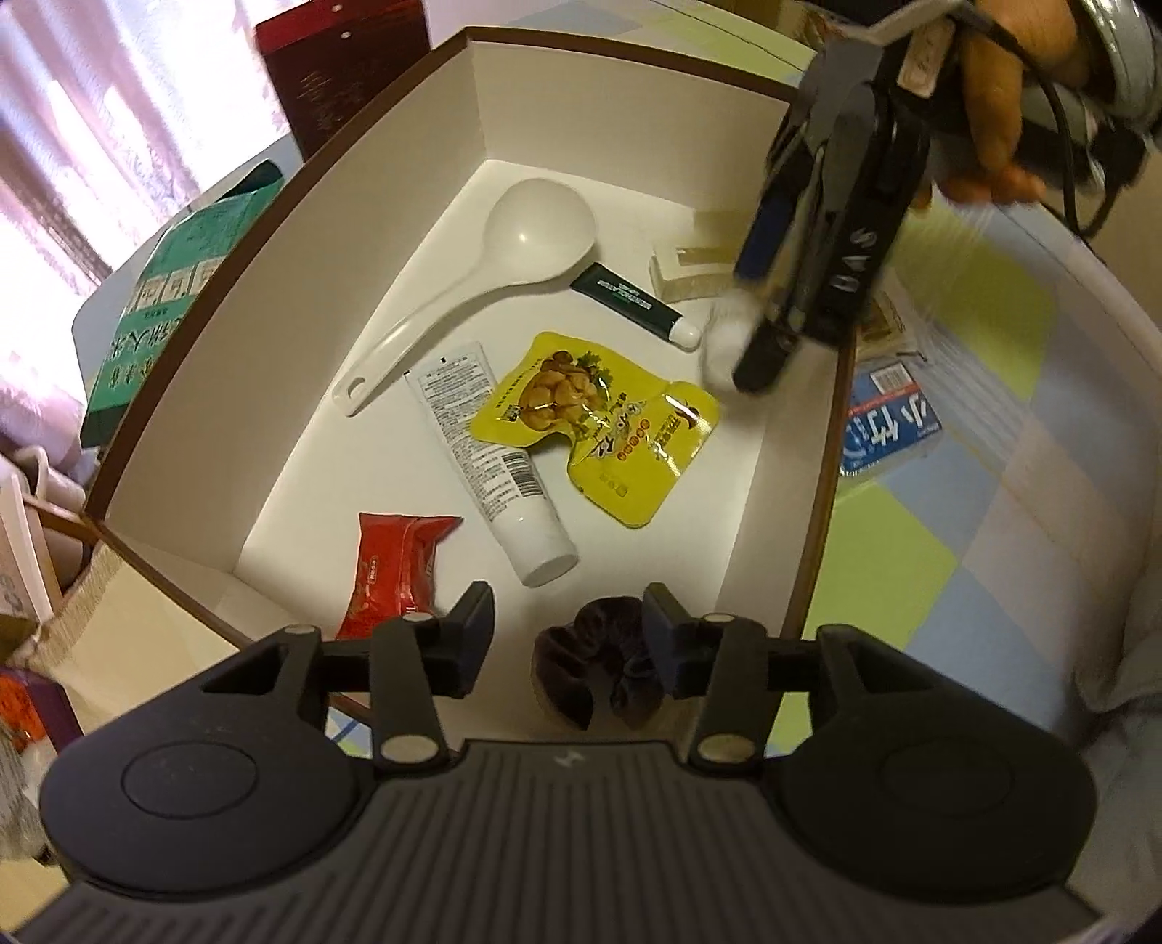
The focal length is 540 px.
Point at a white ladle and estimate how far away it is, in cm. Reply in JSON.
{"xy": [508, 247], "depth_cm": 31.1}
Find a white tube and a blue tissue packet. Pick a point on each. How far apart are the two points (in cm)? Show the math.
White tube: at (493, 465), depth ≈ 25.3 cm
Blue tissue packet: at (890, 429), depth ≈ 25.1 cm
Difference across the image ≈ 20.7 cm
Depth difference = 25.3 − 25.1 = 0.2 cm
Distance = √(difference across the image² + depth difference²) = √(20.7² + 0.2²) = 20.7 cm
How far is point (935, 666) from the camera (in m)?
0.228
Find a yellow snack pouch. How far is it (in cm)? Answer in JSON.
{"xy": [595, 413], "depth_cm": 26.9}
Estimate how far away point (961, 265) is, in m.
0.333
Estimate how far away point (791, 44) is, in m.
0.459
